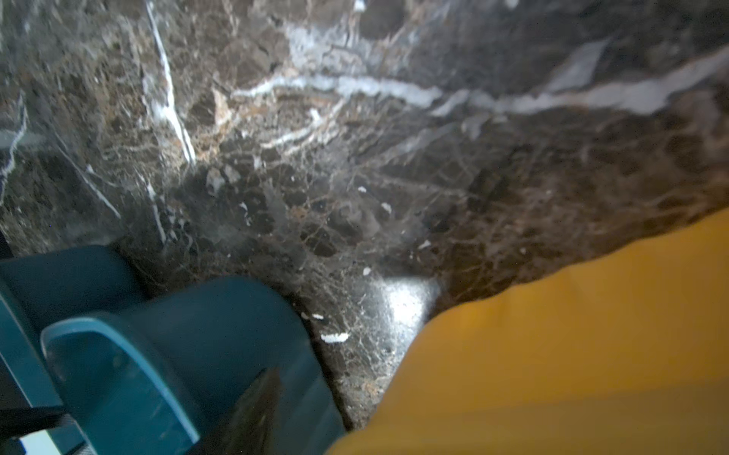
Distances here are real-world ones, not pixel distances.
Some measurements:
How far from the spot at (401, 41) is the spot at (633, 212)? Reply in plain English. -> Somewhere around 8.3 cm.
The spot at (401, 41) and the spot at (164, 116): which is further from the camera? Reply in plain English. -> It's the spot at (164, 116).
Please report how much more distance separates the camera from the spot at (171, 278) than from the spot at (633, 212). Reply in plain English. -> Estimated 12.3 cm.
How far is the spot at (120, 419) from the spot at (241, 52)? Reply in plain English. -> 24.1 cm or so.
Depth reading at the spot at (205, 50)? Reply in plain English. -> I'd say 11.9 cm.
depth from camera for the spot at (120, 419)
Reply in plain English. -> I'd estimate 18.1 cm.
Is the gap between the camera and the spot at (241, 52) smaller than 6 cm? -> no
